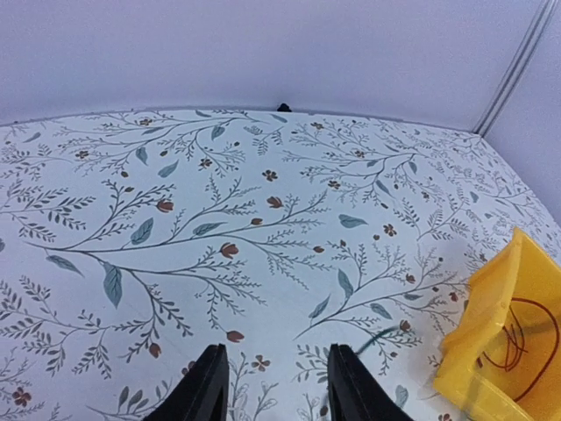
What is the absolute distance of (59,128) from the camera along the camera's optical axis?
0.981 ft

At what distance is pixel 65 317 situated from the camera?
16.9 cm

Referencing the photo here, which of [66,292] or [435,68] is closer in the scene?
[66,292]

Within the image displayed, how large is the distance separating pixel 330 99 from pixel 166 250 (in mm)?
378

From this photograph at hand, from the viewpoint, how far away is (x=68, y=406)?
0.423 feet

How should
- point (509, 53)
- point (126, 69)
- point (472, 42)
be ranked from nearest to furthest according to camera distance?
point (126, 69) < point (472, 42) < point (509, 53)

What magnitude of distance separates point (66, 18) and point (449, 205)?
0.56 m

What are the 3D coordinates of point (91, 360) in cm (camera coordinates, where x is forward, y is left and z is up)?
(15.5, 12.5, -10.4)

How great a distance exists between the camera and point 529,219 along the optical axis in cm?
41.4

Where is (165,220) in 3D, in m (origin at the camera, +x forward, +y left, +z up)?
(0.250, 0.099, -0.013)

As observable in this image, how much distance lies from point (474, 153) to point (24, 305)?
72.2 cm

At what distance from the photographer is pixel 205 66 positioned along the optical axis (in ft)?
1.23

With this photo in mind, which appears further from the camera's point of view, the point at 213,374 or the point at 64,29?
the point at 64,29

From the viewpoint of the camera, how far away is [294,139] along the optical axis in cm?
38.1

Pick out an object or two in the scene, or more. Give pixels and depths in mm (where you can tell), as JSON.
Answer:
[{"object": "reddish coil", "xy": [521, 330], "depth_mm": 239}, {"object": "bin", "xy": [483, 352]}]

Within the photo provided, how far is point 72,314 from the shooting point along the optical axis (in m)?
0.17

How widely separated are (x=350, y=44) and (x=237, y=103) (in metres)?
0.20

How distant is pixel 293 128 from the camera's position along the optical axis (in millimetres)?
400
